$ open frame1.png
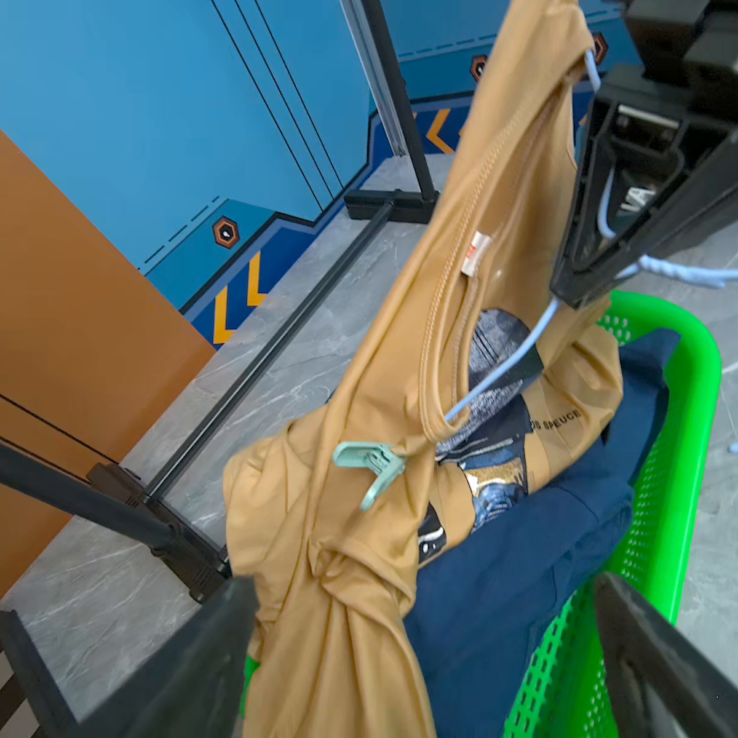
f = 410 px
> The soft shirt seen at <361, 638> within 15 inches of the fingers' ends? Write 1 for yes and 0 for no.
1
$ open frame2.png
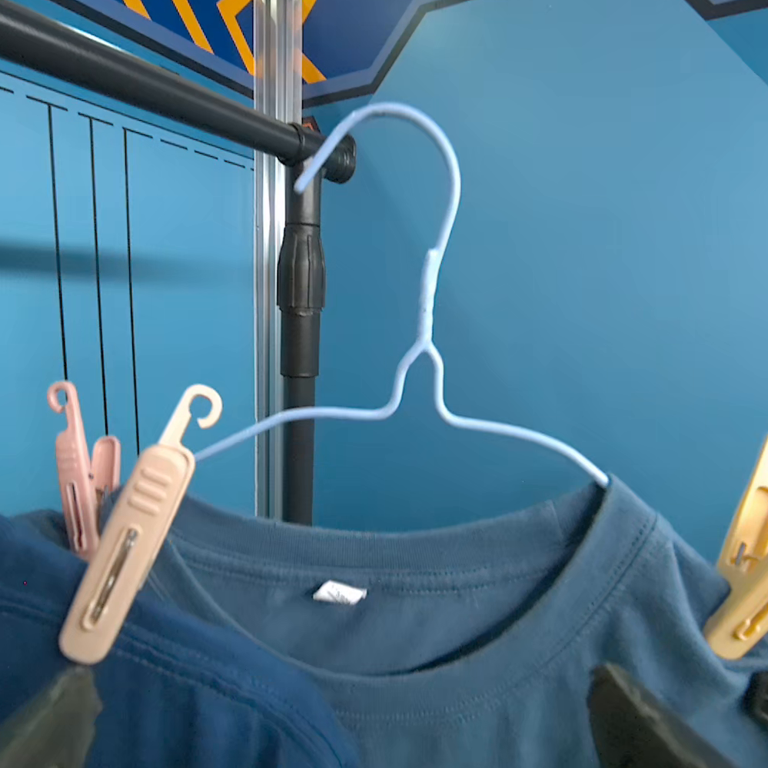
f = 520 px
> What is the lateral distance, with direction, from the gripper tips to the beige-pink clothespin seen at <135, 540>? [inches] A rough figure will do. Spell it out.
Left by two inches
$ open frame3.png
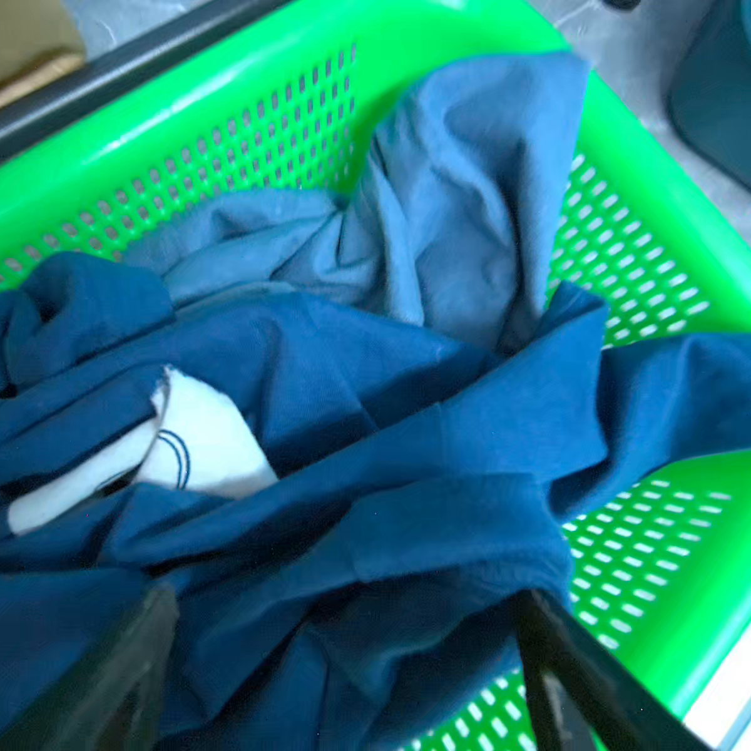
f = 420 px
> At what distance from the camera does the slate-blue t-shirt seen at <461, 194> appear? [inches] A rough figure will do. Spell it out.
Seven inches
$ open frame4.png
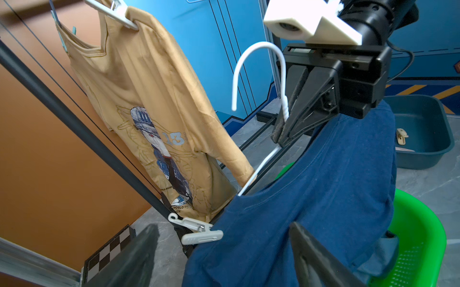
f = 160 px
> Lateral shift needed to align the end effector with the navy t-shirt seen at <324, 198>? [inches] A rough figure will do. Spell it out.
Right by five inches
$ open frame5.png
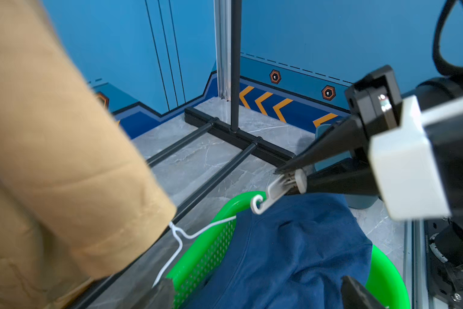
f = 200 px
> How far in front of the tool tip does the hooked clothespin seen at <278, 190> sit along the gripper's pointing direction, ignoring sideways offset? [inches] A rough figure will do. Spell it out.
Three inches
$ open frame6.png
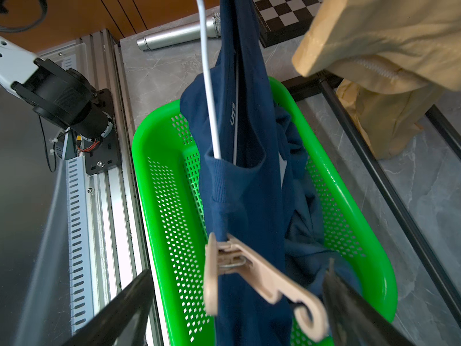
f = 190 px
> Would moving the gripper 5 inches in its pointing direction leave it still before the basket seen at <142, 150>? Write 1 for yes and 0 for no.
1
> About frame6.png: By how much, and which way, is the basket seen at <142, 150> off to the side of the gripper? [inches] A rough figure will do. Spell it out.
Left by six inches
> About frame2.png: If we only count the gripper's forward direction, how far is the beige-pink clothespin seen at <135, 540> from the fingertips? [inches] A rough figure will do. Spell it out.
Two inches
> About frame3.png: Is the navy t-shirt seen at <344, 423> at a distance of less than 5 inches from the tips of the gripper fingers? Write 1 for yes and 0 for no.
1
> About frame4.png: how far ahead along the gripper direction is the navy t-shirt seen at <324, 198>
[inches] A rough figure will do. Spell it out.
Four inches
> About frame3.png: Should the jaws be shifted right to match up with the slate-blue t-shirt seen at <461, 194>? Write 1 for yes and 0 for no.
1
